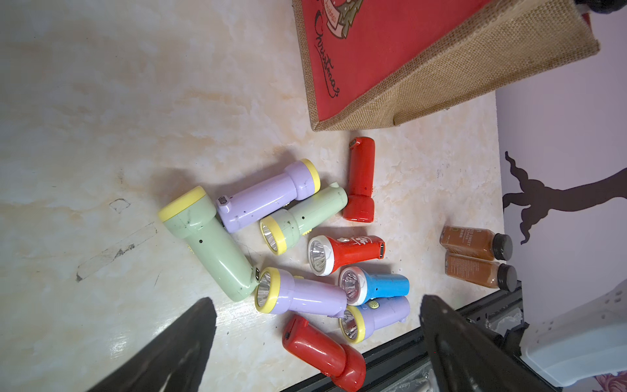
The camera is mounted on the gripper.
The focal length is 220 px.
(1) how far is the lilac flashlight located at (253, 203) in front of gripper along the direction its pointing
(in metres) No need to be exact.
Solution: The lilac flashlight located at (253, 203): 0.15 metres.
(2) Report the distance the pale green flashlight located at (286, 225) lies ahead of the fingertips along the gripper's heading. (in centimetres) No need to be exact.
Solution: 14 centimetres or so.
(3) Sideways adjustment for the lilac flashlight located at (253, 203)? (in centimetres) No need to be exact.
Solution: Best guess: 7 centimetres to the left.
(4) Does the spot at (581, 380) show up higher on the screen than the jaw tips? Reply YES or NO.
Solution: NO.
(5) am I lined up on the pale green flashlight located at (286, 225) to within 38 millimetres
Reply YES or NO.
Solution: NO
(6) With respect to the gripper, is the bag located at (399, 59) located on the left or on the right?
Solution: Right, I think.
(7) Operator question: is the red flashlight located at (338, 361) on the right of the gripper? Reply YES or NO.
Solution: YES
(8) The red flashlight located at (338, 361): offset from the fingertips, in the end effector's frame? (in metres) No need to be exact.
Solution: In the gripper's frame, the offset from the fingertips to the red flashlight located at (338, 361) is 0.03 metres to the right, 0.23 metres down and 0.10 metres forward.
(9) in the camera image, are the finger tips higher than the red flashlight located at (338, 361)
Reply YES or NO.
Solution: YES.
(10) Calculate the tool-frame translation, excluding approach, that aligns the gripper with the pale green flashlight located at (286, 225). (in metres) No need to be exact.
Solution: You'd move 0.03 metres to the left and 0.06 metres down.
